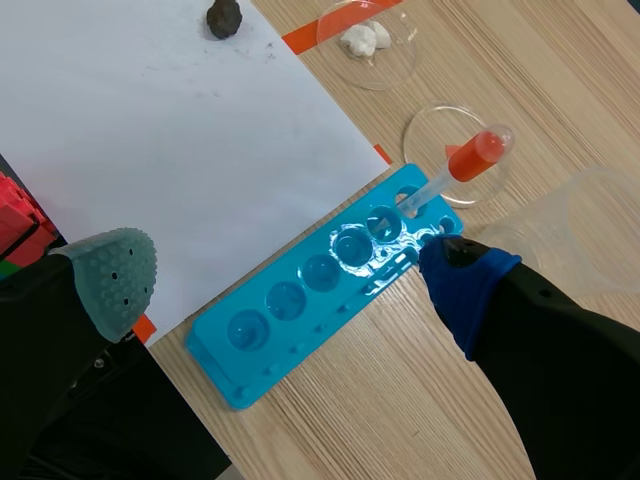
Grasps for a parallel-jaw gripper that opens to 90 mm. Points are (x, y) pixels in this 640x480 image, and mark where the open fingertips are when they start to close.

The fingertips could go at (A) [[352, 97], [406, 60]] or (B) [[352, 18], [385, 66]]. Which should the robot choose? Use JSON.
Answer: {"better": "B", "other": "misses"}

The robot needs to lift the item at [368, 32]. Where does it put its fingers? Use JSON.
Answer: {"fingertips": [[348, 21], [384, 62]]}

